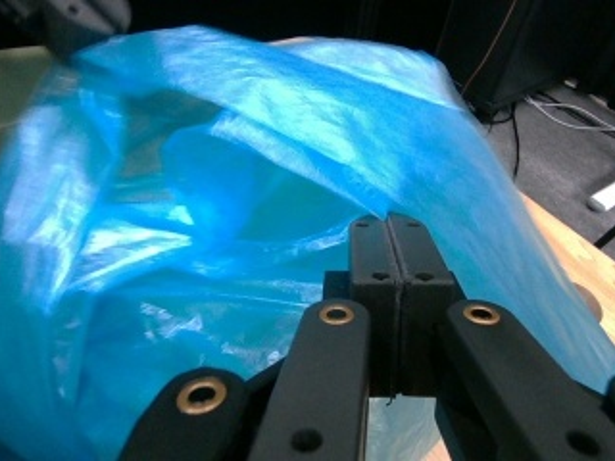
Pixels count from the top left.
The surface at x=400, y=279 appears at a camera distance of 0.078 meters.
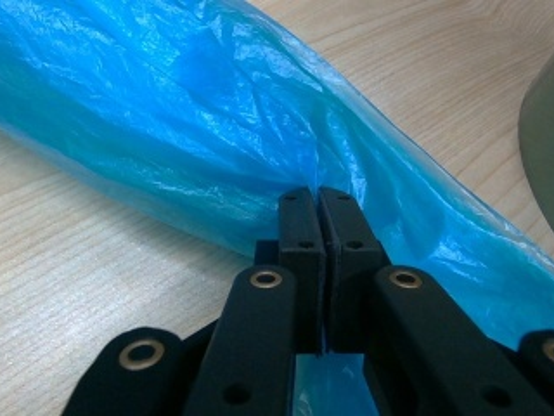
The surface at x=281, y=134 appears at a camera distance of 0.123 meters.
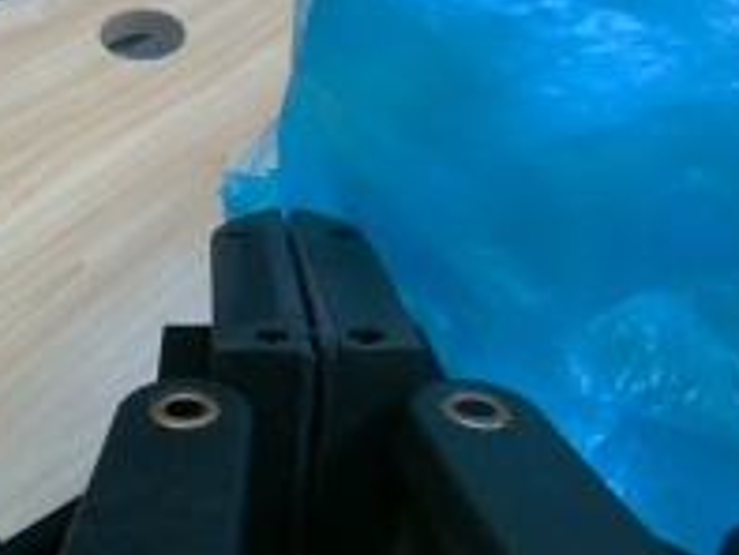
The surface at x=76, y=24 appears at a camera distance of 0.452 meters.
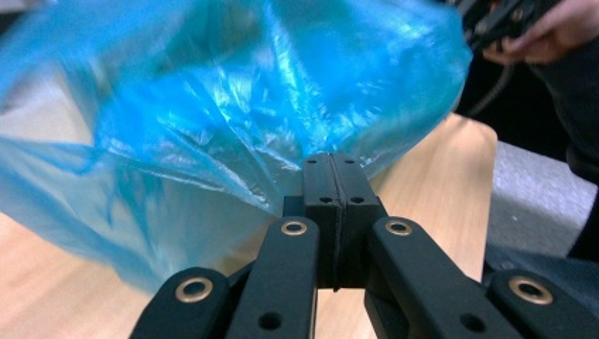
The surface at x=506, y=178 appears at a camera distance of 1.343 meters.
